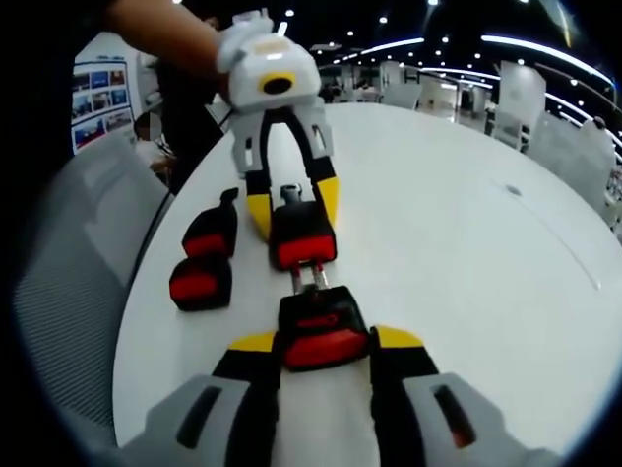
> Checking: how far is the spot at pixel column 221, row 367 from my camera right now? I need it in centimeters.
~6.4 cm
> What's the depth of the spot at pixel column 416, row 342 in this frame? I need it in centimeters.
~7.7 cm
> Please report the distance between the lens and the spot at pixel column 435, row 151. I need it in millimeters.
~392 mm
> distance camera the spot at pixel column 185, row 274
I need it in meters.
~0.137 m
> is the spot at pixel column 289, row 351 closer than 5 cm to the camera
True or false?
false
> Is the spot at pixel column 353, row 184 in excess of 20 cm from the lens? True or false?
true
